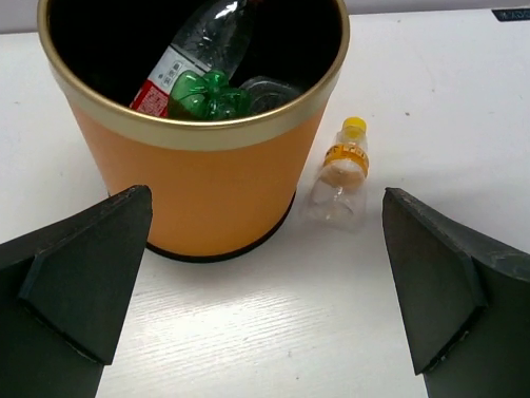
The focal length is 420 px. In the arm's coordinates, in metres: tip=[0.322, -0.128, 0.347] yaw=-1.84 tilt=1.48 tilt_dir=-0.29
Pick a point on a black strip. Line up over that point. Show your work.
Black strip: pixel (262, 240)
Spot straight below the gripper: (218, 344)
Offset right in the picture ≈ 0.041 m
Offset up in the picture ≈ 0.111 m
Picture right, in the arm's axes = (cos(yaw), sin(yaw)) = (cos(-1.84), sin(-1.84)) = (-0.266, -0.964)
Picture up, in the arm's axes = (-sin(yaw), cos(yaw)) = (0.964, -0.266)
Move = offset right × picture right + offset up × picture up = 0.041 × (-0.266, -0.964) + 0.111 × (0.964, -0.266) = (0.096, -0.069) m
Target = tip + move = (0.322, -0.128) + (0.096, -0.069) = (0.418, -0.197) m
Distance to move = √(0.096² + (-0.069)²) = 0.118 m
Lined up already (within 0.02 m)? 0.118 ≥ 0.02, so no
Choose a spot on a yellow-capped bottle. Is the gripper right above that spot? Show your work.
Yellow-capped bottle: pixel (337, 197)
Spot straight below the gripper: (218, 344)
Offset right in the picture ≈ 0.136 m
Offset up in the picture ≈ 0.173 m
Picture right, in the arm's axes = (cos(yaw), sin(yaw)) = (cos(-1.84), sin(-1.84)) = (-0.266, -0.964)
Picture up, in the arm's axes = (-sin(yaw), cos(yaw)) = (0.964, -0.266)
Move = offset right × picture right + offset up × picture up = 0.136 × (-0.266, -0.964) + 0.173 × (0.964, -0.266) = (0.131, -0.177) m
Target = tip + move = (0.322, -0.128) + (0.131, -0.177) = (0.453, -0.305) m
Distance to move = √(0.131² + (-0.177)²) = 0.220 m
Lined up (within 0.02 m)? 0.220 ≥ 0.02, so no
